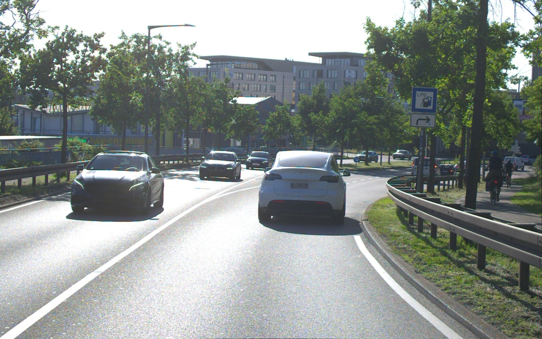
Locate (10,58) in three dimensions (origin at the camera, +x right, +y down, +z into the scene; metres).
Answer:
(-7.27, -3.02, 27.23)

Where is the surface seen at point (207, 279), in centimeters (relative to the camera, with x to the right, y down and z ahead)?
(-76, 137, 1177)

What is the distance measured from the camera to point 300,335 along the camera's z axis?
27.4 ft

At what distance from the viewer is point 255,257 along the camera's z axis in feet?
46.9

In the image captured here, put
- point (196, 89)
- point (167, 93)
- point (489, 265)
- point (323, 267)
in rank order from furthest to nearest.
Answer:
point (196, 89) → point (167, 93) → point (323, 267) → point (489, 265)

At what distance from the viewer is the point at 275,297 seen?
10.4m

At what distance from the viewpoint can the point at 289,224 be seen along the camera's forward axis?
826 inches

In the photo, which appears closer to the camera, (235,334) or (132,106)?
(235,334)

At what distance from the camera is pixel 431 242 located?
1600cm

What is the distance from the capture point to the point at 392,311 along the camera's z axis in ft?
32.0

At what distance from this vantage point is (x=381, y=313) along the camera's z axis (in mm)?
9448

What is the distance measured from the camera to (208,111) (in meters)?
79.3

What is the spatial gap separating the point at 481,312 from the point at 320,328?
1.64 m

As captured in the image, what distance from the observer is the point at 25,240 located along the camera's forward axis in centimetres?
1593

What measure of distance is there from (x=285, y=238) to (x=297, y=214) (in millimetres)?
2745

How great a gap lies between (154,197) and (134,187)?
548 millimetres

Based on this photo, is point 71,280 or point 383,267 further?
point 383,267

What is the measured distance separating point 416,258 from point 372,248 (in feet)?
8.17

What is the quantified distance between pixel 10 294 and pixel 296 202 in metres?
10.5

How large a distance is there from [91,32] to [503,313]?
107 feet

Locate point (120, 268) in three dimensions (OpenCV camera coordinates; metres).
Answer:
(-1.93, 1.33, 12.62)

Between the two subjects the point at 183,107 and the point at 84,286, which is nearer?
the point at 84,286

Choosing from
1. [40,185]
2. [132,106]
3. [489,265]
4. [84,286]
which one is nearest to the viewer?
[84,286]
